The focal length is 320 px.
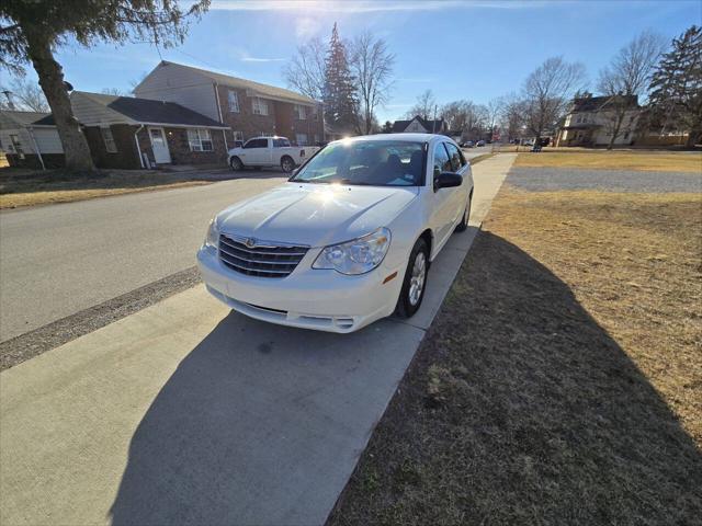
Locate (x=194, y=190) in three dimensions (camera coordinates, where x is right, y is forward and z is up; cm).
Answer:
(-580, 1195, 271)

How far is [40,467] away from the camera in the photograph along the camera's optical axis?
1.73 meters

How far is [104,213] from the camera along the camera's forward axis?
8016 millimetres

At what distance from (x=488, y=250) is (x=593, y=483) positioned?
362cm

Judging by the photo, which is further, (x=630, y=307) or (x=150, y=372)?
(x=630, y=307)

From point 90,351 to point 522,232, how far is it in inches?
247

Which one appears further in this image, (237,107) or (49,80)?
(237,107)

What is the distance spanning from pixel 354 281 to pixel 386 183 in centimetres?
145

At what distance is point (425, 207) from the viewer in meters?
2.97

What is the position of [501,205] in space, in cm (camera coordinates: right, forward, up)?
(395, 843, 151)

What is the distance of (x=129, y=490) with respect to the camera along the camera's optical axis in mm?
1600

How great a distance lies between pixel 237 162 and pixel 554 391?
21.0 metres

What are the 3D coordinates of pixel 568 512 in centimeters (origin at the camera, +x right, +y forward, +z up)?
(99, 147, -114)

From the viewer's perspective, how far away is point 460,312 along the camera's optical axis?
3104 millimetres

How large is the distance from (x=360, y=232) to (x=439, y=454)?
4.66 ft

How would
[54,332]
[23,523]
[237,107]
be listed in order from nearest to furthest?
[23,523], [54,332], [237,107]

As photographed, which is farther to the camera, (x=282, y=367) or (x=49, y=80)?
(x=49, y=80)

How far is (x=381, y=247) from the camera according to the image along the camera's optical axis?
7.64 feet

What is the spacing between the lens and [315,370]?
235 cm

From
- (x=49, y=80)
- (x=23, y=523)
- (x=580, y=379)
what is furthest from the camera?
(x=49, y=80)

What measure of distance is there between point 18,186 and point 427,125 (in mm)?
71586

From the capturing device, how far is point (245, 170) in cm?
2053

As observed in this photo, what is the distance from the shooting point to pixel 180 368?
7.91 feet
